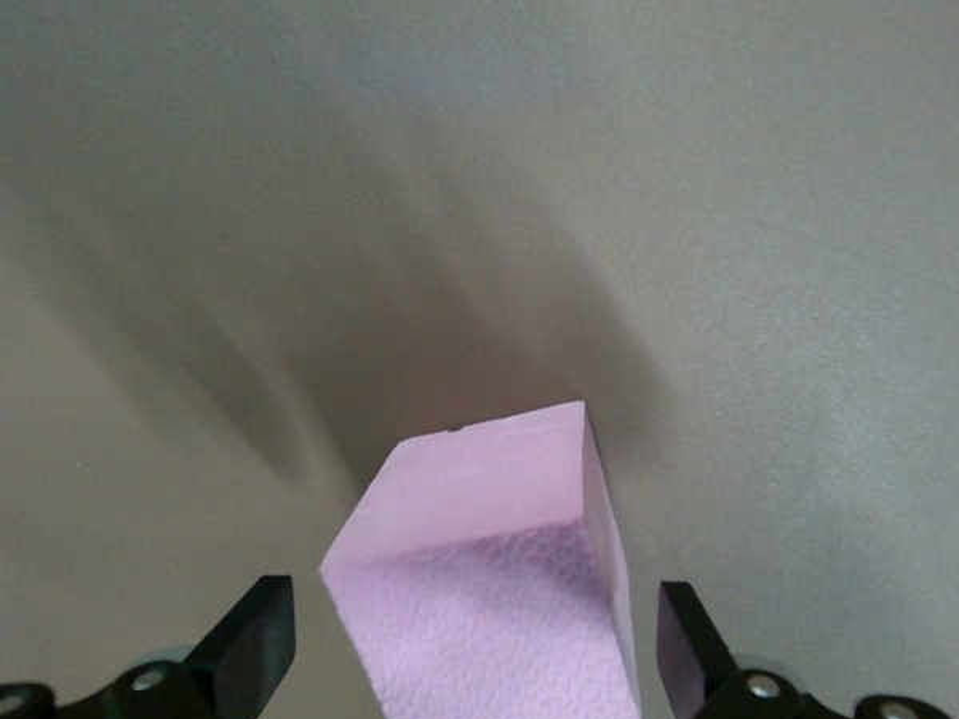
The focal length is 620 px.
Q1. From the wrist camera view, how far is the pink block at (488, 604) from the fingertips? Give it in mm. Roughly is fine. Write numbers in words.
A1. Forty-six millimetres.

